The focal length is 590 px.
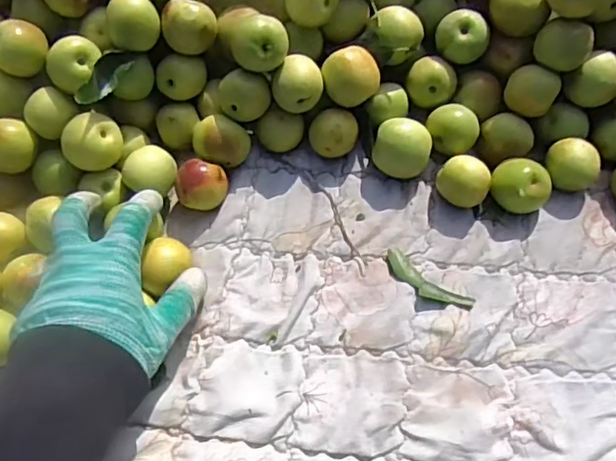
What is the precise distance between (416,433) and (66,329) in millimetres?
205

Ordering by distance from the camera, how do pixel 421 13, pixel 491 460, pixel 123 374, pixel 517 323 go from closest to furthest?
pixel 123 374
pixel 491 460
pixel 517 323
pixel 421 13

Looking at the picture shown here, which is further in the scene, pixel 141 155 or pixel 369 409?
pixel 141 155

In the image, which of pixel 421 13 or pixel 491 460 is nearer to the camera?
pixel 491 460

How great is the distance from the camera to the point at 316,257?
0.401 m

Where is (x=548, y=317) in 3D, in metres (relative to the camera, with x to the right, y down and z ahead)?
(0.153, 0.055, 0.389)

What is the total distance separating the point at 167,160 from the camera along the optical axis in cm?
40.1

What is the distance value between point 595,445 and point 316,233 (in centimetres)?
20.8

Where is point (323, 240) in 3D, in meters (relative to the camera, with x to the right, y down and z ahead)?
(0.010, 0.007, 0.404)

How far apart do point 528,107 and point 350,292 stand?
178mm

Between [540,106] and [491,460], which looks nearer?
[491,460]

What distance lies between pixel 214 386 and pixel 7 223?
17.9 centimetres

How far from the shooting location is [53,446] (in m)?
0.254

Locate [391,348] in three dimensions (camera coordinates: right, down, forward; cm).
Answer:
(5.1, 7.3, 37.3)

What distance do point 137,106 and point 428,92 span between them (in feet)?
0.682

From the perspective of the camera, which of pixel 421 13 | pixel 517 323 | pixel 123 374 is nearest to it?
pixel 123 374

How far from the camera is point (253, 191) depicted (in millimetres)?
414

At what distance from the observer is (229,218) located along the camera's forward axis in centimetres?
40.2

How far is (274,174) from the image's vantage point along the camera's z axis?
0.424m

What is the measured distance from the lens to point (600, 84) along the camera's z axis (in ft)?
1.311

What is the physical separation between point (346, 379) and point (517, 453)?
0.107 meters

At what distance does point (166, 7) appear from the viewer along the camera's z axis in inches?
15.08

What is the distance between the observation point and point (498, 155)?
0.418 meters
